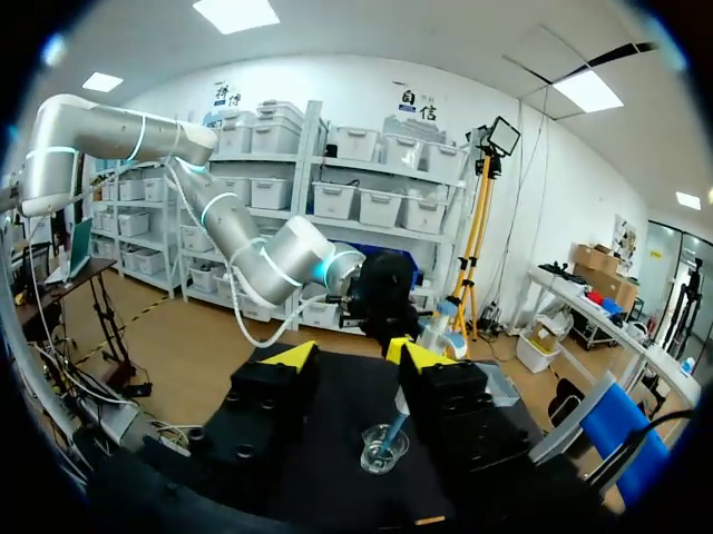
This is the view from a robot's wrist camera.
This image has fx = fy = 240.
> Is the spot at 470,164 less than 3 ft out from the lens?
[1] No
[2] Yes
1
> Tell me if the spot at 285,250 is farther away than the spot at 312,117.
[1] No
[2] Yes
1
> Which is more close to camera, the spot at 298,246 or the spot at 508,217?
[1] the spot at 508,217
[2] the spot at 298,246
2
